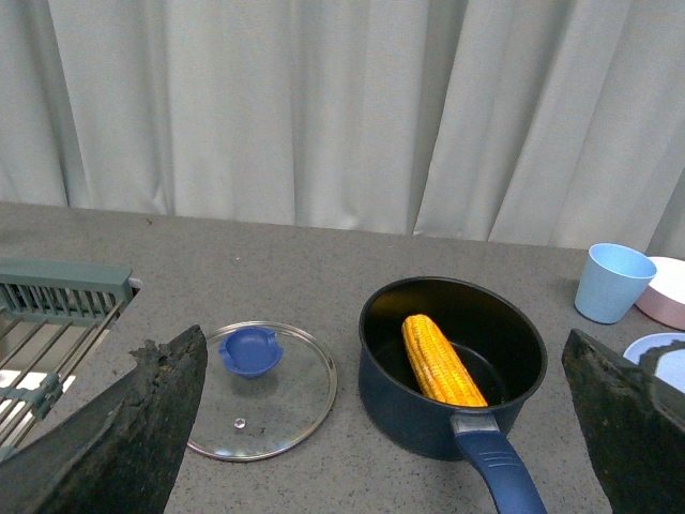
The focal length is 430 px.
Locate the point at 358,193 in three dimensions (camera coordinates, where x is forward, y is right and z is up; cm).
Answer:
(67.9, 2.5, 11.2)

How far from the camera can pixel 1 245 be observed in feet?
2.068

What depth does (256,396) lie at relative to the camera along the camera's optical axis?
1.379 feet

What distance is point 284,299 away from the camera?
0.556m

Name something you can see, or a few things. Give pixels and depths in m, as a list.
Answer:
- pot [428, 407]: 0.334 m
- grey rack [54, 311]: 0.609 m

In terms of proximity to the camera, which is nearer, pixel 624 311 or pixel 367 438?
pixel 367 438

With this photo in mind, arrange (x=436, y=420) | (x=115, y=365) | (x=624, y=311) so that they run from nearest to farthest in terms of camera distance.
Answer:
(x=436, y=420)
(x=115, y=365)
(x=624, y=311)

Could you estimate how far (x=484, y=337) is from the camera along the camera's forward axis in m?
0.464

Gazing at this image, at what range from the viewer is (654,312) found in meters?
0.562

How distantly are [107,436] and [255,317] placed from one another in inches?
18.35

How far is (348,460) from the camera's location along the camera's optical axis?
0.372 metres

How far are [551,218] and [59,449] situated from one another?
0.733 meters

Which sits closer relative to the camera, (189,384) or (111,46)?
(189,384)

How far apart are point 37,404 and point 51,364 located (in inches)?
4.07

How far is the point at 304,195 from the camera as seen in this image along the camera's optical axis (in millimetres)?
699

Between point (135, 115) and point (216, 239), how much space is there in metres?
0.220

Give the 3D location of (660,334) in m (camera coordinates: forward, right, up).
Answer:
(0.500, 0.376, -0.083)

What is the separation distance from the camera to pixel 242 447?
0.375 meters
